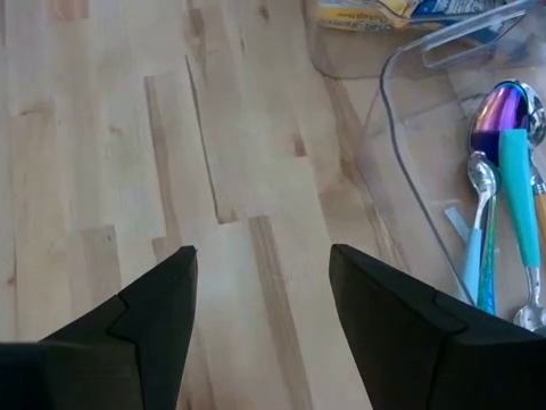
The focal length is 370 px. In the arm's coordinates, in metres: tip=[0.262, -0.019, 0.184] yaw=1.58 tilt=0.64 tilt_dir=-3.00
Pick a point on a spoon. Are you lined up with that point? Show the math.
Spoon: at (480, 171)
Going straight down, the gripper lands at: (274, 293)
Gap right in the picture ≈ 0.170 m
Gap up in the picture ≈ 0.094 m
Picture right, in the arm's axes = (cos(yaw), sin(yaw)) = (cos(1.58), sin(1.58)) = (-0.009, 1.000)
Picture up, in the arm's axes = (-sin(yaw), cos(yaw)) = (-1.000, -0.009)
Move = gap right * picture right + gap up * picture up = 0.170 * (-0.009, 1.000) + 0.094 * (-1.000, -0.009) = (-0.096, 0.169) m
Target = tip + move = (0.262, -0.019) + (-0.096, 0.169) = (0.166, 0.150) m
Distance to move = sqrt((-0.096)^2 + 0.169^2) = 0.194 m
Lined up (within 0.02 m)? 0.194 >= 0.02, so no
